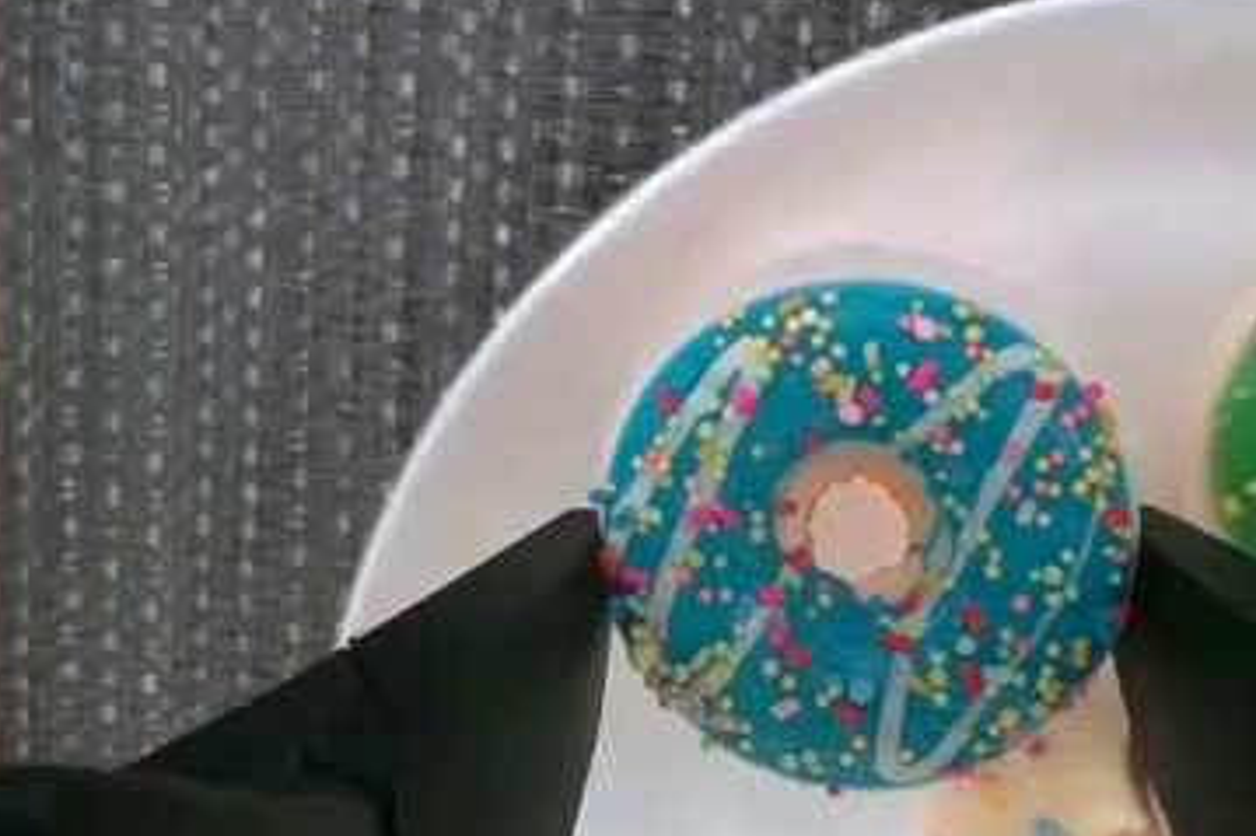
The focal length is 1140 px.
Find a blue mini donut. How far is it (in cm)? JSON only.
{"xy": [876, 683], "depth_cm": 9.1}
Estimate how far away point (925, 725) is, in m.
0.091
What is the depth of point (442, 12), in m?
0.132
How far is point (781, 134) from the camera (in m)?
0.108
